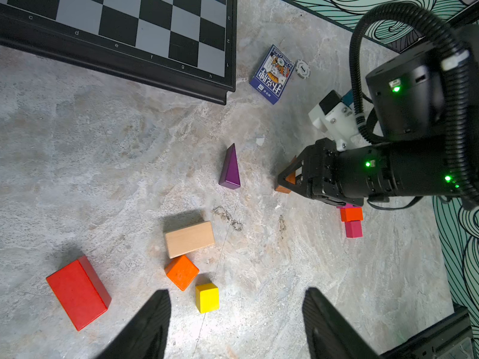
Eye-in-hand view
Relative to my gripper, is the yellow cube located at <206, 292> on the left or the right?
left

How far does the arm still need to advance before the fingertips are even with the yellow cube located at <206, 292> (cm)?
10.6 centimeters

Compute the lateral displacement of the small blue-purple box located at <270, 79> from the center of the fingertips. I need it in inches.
right by 2.4 inches

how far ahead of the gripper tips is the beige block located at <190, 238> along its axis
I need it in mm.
133 millimeters

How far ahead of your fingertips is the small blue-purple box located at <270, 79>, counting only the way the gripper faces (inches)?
13.2 inches

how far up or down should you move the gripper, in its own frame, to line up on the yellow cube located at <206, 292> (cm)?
down by 14.2 centimeters

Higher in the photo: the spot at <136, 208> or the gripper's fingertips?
the spot at <136, 208>

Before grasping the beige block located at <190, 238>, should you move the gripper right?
no

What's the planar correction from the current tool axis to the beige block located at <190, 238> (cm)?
left by 5.6 centimeters; down by 8.4 centimeters

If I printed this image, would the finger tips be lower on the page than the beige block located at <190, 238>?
yes

